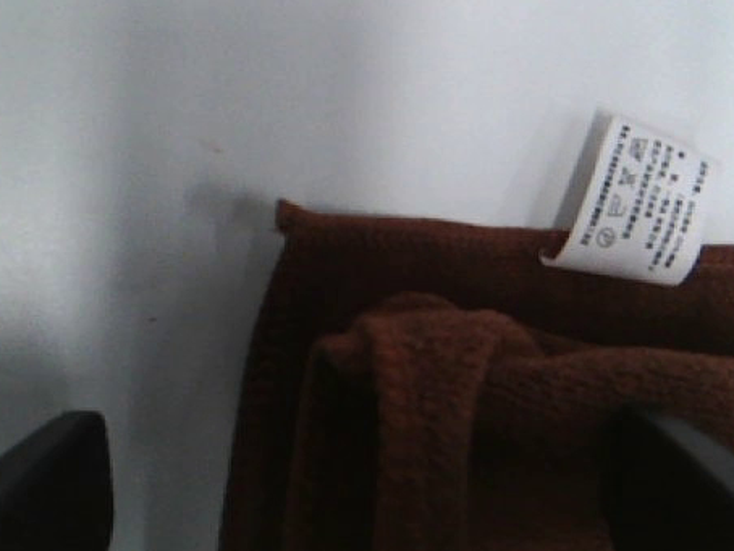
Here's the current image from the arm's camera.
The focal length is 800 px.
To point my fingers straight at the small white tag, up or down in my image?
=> up
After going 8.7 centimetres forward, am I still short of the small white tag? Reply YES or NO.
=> NO
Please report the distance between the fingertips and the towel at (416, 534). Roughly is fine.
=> roughly 2 centimetres
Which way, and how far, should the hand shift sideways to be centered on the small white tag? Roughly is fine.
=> right by 6 centimetres
